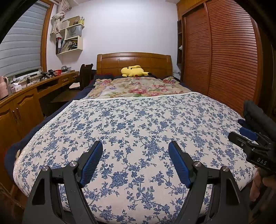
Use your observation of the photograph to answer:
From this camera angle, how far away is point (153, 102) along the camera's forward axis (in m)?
0.80

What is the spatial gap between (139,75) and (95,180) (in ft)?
5.47

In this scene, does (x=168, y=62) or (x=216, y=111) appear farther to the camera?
(x=168, y=62)

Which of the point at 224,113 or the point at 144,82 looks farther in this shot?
the point at 144,82

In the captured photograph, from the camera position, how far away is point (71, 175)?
61 millimetres

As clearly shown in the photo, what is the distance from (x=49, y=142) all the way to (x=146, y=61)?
1.92 metres

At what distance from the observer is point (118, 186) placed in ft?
0.78

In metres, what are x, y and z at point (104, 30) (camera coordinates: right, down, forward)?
(-0.602, -1.644, 1.484)

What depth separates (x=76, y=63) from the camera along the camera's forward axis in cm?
174.2

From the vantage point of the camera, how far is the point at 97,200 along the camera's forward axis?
188 millimetres

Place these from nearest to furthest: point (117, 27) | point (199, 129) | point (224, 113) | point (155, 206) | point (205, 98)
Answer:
point (155, 206)
point (199, 129)
point (224, 113)
point (205, 98)
point (117, 27)

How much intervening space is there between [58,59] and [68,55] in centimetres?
24.3

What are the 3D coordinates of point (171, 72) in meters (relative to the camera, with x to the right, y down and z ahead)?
(0.702, -0.865, 1.889)

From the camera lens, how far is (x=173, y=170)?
28.0 cm

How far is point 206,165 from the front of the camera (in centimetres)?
28.2

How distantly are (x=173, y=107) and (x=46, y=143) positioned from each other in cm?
81.5

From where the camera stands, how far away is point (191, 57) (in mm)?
1264
